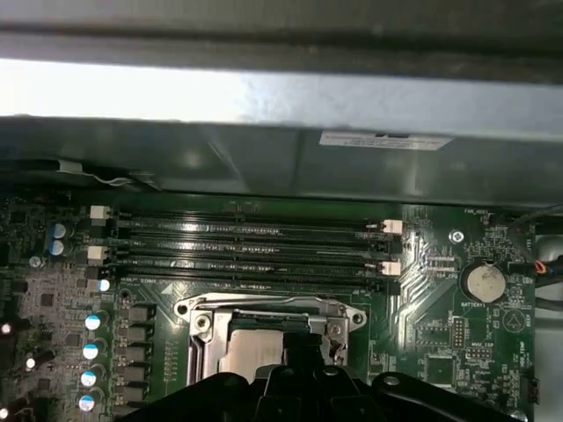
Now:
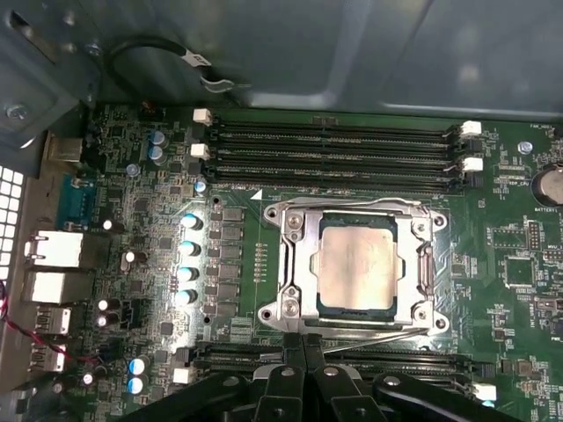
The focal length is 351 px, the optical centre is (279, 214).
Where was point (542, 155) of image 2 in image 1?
[474, 244]
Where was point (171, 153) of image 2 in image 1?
[77, 242]
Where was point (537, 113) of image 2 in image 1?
[470, 201]
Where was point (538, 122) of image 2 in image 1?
[474, 206]
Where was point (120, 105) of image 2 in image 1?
[23, 187]
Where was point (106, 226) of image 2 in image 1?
[6, 329]
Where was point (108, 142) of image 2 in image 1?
[11, 230]
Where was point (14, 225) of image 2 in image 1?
out of view
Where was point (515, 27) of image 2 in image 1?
[408, 171]
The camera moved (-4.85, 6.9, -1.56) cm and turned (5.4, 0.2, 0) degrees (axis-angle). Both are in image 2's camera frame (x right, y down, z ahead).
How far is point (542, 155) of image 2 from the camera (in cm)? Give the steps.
Same point in image 1: (474, 244)
Lens distortion: small
With the camera's turn undone = (474, 244) rotated by (-5.4, -0.2, 0) degrees = (475, 278)
Disparity in y = 278 − 155 = 123 px
Pixels from centre = 278 − 214 = 64 px
Depth = (focal length × move down − pixels from centre × move ahead) ÷ disparity = (351 × 6.9 − 64 × (-1.56)) ÷ 123 = (2421.9 − (-99.84)) ÷ 123 = 2521.74 ÷ 123 = 20.5 cm
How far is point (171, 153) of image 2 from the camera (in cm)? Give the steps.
Same point in image 1: (77, 242)
Lens distortion: small
With the camera's turn undone = (77, 242) rotated by (-5.4, -0.2, 0) degrees = (73, 276)
Disparity in y = 276 − 153 = 123 px
Pixels from centre = 276 − 214 = 62 px
Depth = (focal length × move down − pixels from centre × move ahead) ÷ disparity = (351 × 6.9 − 62 × (-1.56)) ÷ 123 = (2421.9 − (-96.72)) ÷ 123 = 2518.62 ÷ 123 = 20.5 cm
